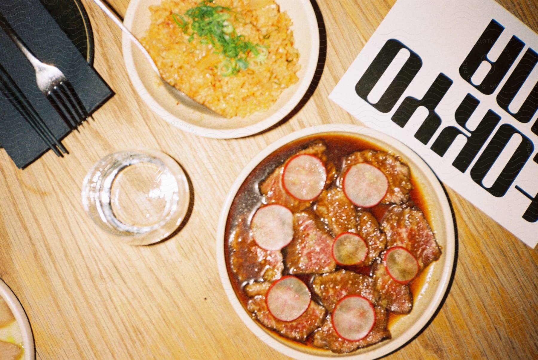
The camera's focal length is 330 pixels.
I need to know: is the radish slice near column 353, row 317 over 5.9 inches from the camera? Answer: Yep.
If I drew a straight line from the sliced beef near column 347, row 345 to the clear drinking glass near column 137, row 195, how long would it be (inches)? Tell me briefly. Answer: Approximately 8.4 inches.
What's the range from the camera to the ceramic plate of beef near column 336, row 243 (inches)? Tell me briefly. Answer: 10.8 inches.
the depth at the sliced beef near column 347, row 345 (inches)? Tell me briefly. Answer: Approximately 10.5 inches.
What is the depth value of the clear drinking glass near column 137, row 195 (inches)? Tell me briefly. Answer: Depth: 11.2 inches.
